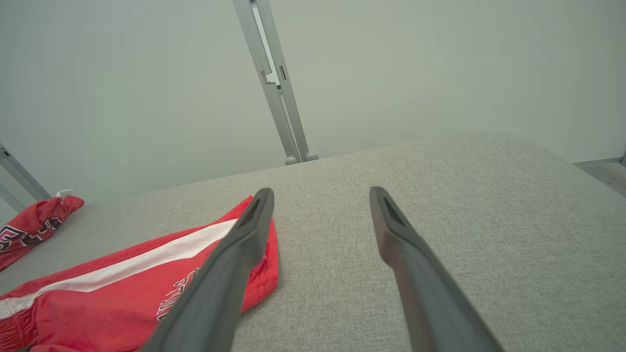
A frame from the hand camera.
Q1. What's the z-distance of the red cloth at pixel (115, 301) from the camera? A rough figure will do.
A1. approx. 230mm

